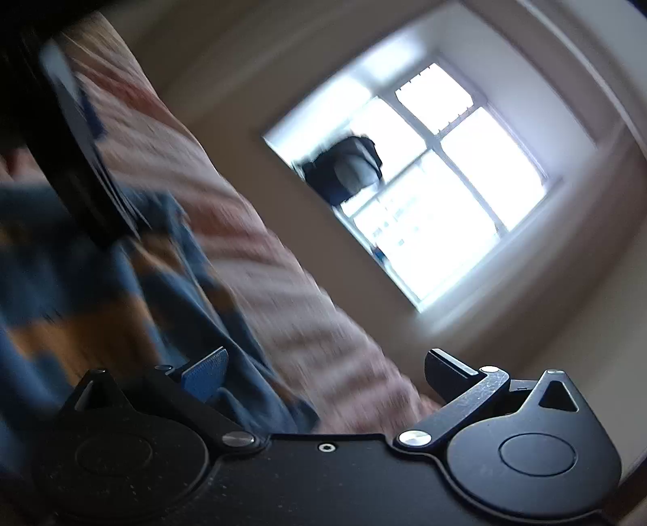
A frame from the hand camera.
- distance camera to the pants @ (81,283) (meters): 0.126
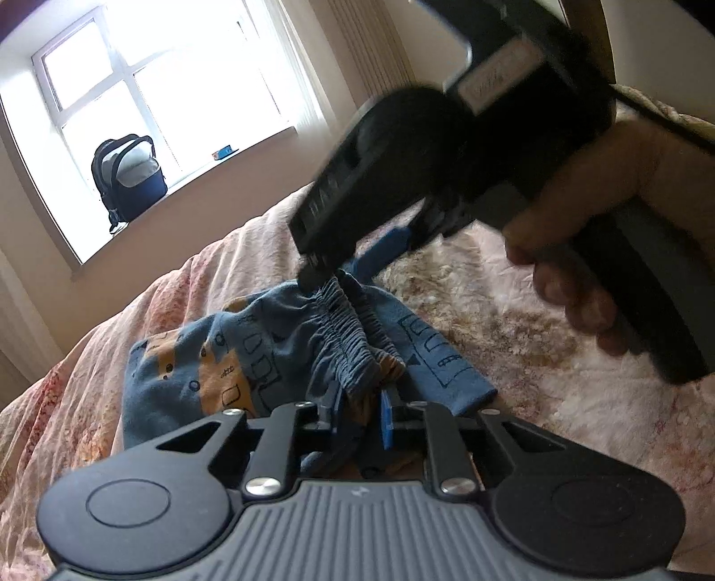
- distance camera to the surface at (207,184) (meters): 1.373
